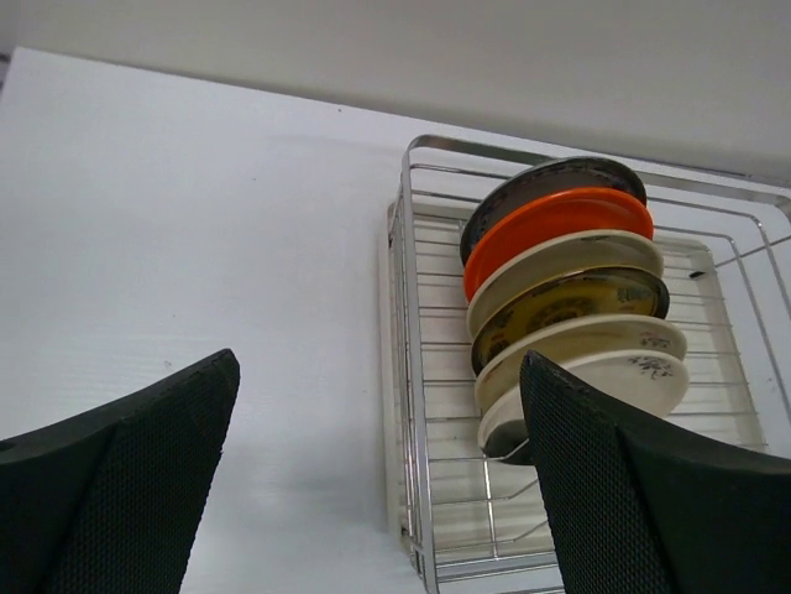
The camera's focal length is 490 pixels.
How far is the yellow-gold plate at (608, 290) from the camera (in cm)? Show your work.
Actual span ≈ 13.5 cm
Edges: (475, 338), (662, 281)
Apparent span = √((662 - 475)² + (338 - 281)²) = 195 px
Distance from the camera = focal length × actual span / apparent span = 490 × 13.5 / 195 = 33.9 cm
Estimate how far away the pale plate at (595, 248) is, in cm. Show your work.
Actual span ≈ 13.0 cm
Edges: (470, 302), (652, 243)
Apparent span = √((652 - 470)² + (302 - 243)²) = 191 px
Distance from the camera = focal length × actual span / apparent span = 490 × 13.0 / 191 = 33.4 cm
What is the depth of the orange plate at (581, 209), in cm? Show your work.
Actual span ≈ 12.8 cm
Edges: (467, 261), (641, 203)
Apparent span = √((641 - 467)² + (261 - 203)²) = 183 px
Distance from the camera = focal length × actual span / apparent span = 490 × 12.8 / 183 = 34.3 cm
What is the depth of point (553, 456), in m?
0.115
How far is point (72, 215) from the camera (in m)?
0.388
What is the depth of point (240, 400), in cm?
37.9
